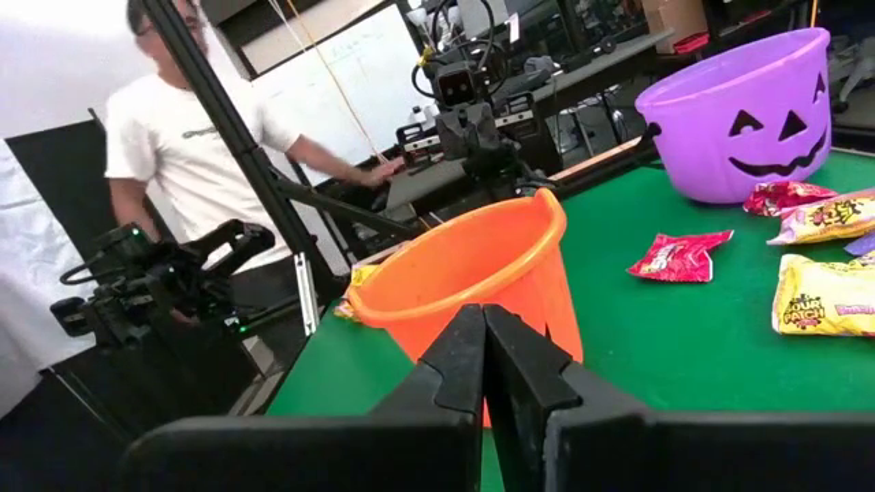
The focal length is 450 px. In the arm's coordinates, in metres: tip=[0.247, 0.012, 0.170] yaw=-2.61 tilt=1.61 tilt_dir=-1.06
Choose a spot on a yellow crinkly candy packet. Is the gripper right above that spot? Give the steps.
Yellow crinkly candy packet: at (825, 295)
Where the gripper would land: below the image
Offset right in the image ≈ 0.184 m
Offset up in the image ≈ 0.161 m
Image right, in the arm's axes = (cos(yaw), sin(yaw)) = (cos(-2.61), sin(-2.61)) = (-0.862, -0.507)
Image up, in the arm's axes = (-sin(yaw), cos(yaw)) = (0.507, -0.862)
Move = offset right × image right + offset up × image up = 0.184 × (-0.862, -0.507) + 0.161 × (0.507, -0.862) = (-0.077, -0.232) m
New position = tip + move = (0.247, 0.012) + (-0.077, -0.232) = (0.170, -0.220) m
Length of the move = √((-0.077)² + (-0.232)²) = 0.244 m
Lined up (within 0.02 m)? 0.244 ≥ 0.02, so no
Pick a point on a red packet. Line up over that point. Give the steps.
Red packet: at (676, 261)
Where the gripper would land: below the image
Offset right in the image ≈ 0.147 m
Offset up in the image ≈ 0.288 m
Image right, in the arm's axes = (cos(yaw), sin(yaw)) = (cos(-2.61), sin(-2.61)) = (-0.862, -0.507)
Image up, in the arm's axes = (-sin(yaw), cos(yaw)) = (0.507, -0.862)
Move = offset right × image right + offset up × image up = 0.147 × (-0.862, -0.507) + 0.288 × (0.507, -0.862) = (0.019, -0.323) m
New position = tip + move = (0.247, 0.012) + (0.019, -0.323) = (0.266, -0.311) m
Length of the move = √(0.019² + (-0.323)²) = 0.324 m
Lined up before moving (within 0.02 m)? 0.324 ≥ 0.02, so no
